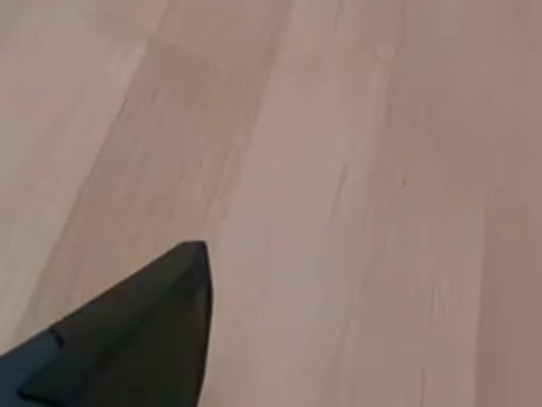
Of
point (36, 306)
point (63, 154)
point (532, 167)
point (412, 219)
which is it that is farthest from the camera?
point (532, 167)

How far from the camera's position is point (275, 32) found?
27.2 centimetres

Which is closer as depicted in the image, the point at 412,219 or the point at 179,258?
the point at 179,258

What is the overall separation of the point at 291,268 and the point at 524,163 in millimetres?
115

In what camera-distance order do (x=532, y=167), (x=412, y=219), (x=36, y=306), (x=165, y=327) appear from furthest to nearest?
1. (x=532, y=167)
2. (x=412, y=219)
3. (x=36, y=306)
4. (x=165, y=327)

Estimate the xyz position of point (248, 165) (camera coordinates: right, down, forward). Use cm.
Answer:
(-0.8, -1.4, 23.9)

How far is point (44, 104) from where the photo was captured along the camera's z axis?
0.231 metres

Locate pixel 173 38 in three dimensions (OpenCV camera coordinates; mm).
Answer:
(-37, -63, 258)

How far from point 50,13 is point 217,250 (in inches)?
4.34

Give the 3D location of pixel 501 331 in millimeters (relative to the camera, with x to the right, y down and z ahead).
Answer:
(81, 44, 231)

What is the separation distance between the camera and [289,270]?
223mm

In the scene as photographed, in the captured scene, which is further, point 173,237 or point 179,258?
point 173,237

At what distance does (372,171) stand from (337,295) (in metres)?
0.053

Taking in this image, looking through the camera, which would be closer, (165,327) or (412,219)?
(165,327)

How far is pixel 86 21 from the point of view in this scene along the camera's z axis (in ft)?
0.825

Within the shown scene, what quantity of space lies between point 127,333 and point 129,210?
5.84 inches

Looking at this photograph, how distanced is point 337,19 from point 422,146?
69 mm

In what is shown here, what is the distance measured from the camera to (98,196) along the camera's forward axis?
0.721 feet

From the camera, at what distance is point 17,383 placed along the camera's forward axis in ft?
0.216

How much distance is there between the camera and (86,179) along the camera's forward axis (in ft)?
0.727

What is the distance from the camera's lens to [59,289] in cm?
20.3

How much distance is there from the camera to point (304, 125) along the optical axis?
0.253 metres
